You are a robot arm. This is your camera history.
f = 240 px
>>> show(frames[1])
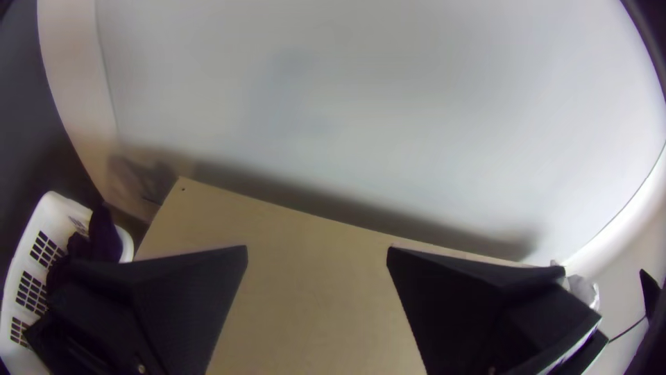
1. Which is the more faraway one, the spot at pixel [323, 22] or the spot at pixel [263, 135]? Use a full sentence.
Of the spot at pixel [323, 22] and the spot at pixel [263, 135], the camera is farther from the spot at pixel [263, 135].
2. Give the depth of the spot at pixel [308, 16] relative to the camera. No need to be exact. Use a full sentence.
The camera is separated from the spot at pixel [308, 16] by 0.28 meters.
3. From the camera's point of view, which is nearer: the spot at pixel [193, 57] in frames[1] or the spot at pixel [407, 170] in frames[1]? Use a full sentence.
Weighing the spot at pixel [193, 57] in frames[1] against the spot at pixel [407, 170] in frames[1] for camera distance, the nearer is the spot at pixel [193, 57] in frames[1].
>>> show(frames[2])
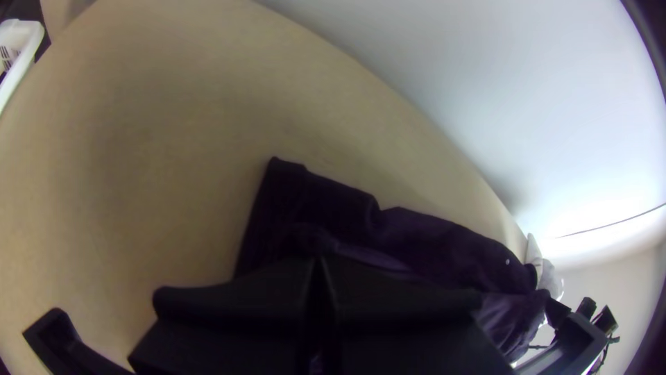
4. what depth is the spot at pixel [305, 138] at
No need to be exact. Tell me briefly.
The depth of the spot at pixel [305, 138] is 0.20 meters.
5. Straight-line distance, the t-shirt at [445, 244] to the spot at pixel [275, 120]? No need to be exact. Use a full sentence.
Going straight from the t-shirt at [445, 244] to the spot at pixel [275, 120] covers 0.23 meters.
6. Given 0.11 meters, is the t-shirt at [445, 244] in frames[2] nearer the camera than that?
nope
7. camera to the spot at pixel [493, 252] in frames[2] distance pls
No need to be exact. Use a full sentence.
Relative to the camera, the spot at pixel [493, 252] in frames[2] sits at a depth of 0.29 meters.
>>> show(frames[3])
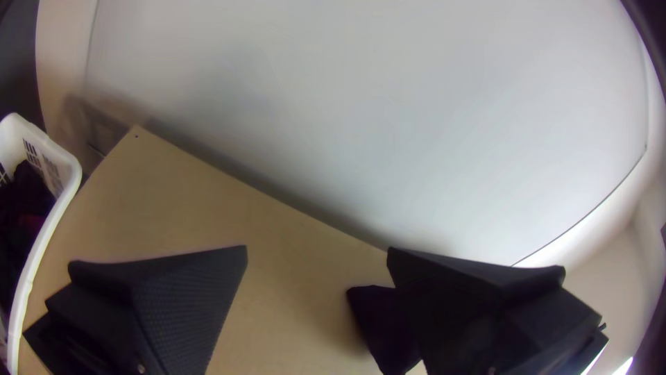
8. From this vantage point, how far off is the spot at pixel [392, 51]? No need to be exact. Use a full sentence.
In this image, the depth of the spot at pixel [392, 51] is roughly 0.36 meters.
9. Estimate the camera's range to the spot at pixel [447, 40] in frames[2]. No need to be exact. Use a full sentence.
Measured from the camera, the spot at pixel [447, 40] in frames[2] is 0.28 meters away.
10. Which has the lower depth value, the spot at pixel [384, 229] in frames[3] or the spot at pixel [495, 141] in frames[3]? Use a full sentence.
Depth-wise, of the spot at pixel [384, 229] in frames[3] and the spot at pixel [495, 141] in frames[3], the nearer is the spot at pixel [495, 141] in frames[3].
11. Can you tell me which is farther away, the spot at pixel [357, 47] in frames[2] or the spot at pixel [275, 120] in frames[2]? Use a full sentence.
Of the spot at pixel [357, 47] in frames[2] and the spot at pixel [275, 120] in frames[2], the camera is farther from the spot at pixel [357, 47] in frames[2].
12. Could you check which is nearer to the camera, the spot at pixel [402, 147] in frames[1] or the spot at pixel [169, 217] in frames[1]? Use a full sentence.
Comparing how far the spot at pixel [402, 147] in frames[1] and the spot at pixel [169, 217] in frames[1] are from the camera, the nearer is the spot at pixel [169, 217] in frames[1].
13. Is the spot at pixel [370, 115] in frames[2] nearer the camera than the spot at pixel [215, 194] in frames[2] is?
nope
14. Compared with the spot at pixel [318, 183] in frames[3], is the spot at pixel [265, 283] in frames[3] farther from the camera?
nope
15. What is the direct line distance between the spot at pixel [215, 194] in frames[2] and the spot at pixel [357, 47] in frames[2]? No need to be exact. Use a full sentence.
Measured point to point, the spot at pixel [215, 194] in frames[2] and the spot at pixel [357, 47] in frames[2] are 0.34 meters apart.
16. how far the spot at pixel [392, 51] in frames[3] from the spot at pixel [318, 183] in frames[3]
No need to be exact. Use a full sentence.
The distance from the spot at pixel [392, 51] in frames[3] to the spot at pixel [318, 183] in frames[3] is 0.37 meters.
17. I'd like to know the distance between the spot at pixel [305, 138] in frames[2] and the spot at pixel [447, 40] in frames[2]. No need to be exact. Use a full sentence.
In the real scene, the spot at pixel [305, 138] in frames[2] and the spot at pixel [447, 40] in frames[2] are separated by 0.30 meters, point to point.
